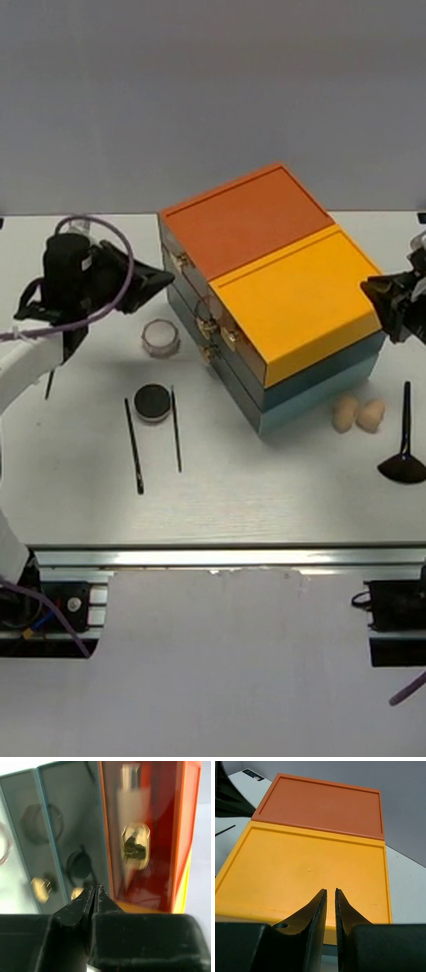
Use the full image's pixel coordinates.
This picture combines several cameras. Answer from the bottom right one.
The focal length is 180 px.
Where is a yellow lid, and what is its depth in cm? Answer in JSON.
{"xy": [301, 871], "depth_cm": 25.1}
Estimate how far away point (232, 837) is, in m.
0.57
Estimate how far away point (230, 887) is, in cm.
22.1
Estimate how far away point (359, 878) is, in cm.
25.7
